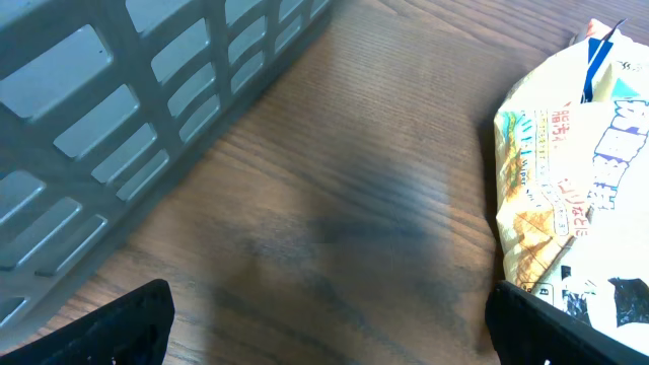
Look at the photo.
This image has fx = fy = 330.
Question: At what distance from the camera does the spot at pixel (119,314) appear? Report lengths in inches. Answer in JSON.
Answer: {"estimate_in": 3.0}

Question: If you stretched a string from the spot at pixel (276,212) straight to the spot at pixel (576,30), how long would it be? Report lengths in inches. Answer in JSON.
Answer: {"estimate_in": 12.3}

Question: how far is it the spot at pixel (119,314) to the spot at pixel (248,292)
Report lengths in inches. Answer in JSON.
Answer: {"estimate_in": 4.0}

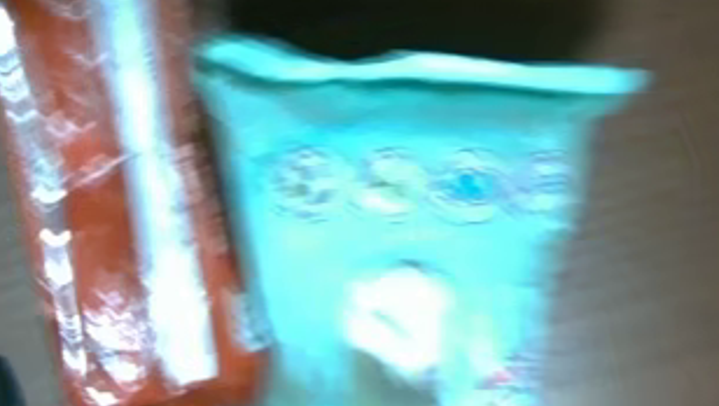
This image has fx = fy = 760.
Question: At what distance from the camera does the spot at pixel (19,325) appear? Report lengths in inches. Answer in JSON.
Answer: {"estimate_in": 7.5}

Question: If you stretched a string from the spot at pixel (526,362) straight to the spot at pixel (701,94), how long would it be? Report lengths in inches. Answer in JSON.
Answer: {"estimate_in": 2.9}

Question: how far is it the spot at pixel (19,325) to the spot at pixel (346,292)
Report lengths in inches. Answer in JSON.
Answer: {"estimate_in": 3.6}

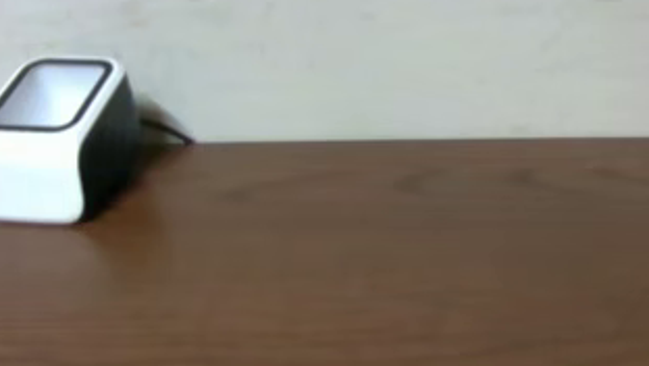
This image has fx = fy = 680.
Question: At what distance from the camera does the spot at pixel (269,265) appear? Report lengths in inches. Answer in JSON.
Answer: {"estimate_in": 17.3}

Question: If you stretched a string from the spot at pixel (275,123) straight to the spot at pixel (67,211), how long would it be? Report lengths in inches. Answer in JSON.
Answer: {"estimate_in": 7.4}

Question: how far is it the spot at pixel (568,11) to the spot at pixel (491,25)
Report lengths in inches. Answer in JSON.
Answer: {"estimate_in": 2.5}

